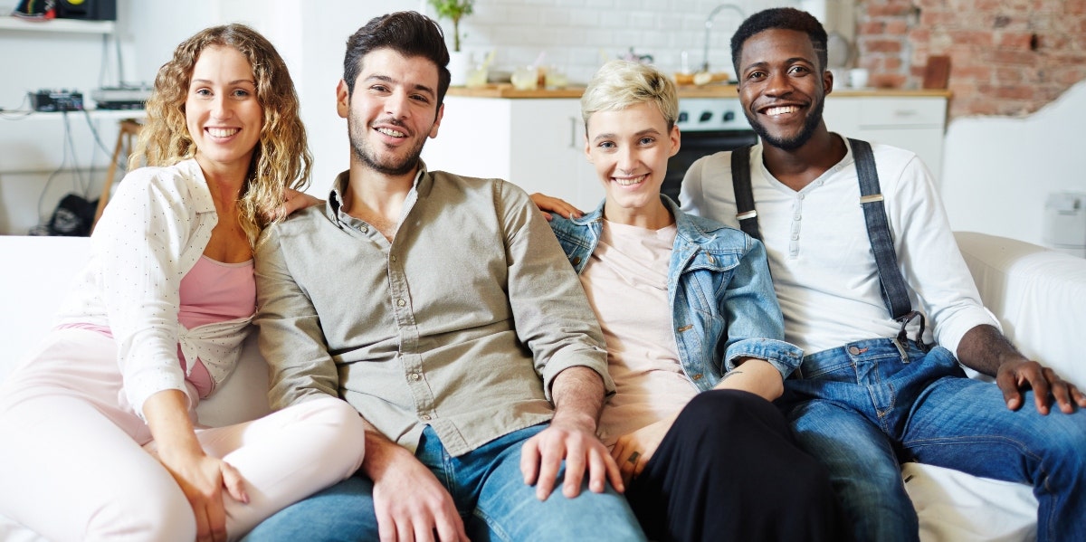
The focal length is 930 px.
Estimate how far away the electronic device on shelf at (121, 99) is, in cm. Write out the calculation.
Endpoints: (91, 94), (151, 94)
Real span ≈ 26.2 cm
Apparent span = 151 − 91 = 60 px
Depth = focal length × real span ÷ apparent span = 930 × 26.2 ÷ 60 = 406.1 cm
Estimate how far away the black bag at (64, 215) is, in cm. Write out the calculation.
Endpoints: (31, 229), (90, 232)
Real span ≈ 27.1 cm
Apparent span = √((90 − 31)² + (232 − 229)²) = 59 px
Depth = focal length × real span ÷ apparent span = 930 × 27.1 ÷ 59 = 427.2 cm
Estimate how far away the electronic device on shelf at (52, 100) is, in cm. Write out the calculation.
Endpoints: (30, 100), (83, 100)
Real span ≈ 23.5 cm
Apparent span = 83 − 30 = 53 px
Depth = focal length × real span ÷ apparent span = 930 × 23.5 ÷ 53 = 412.4 cm
